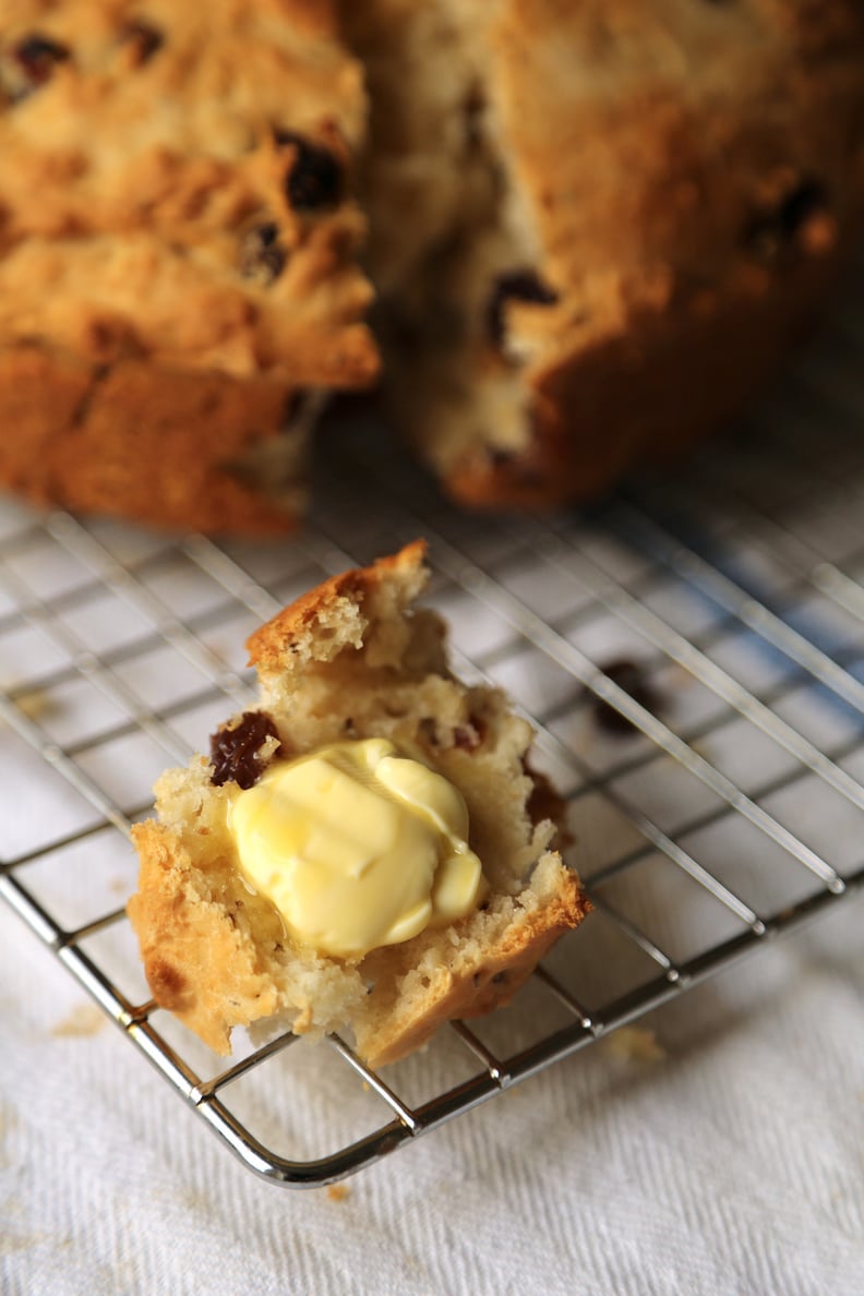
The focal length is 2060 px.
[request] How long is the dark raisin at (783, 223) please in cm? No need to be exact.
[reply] 2
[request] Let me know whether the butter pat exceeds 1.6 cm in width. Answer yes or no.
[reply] Yes
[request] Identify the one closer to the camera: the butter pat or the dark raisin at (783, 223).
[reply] butter pat
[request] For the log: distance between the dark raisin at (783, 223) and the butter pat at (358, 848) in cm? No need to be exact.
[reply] 16
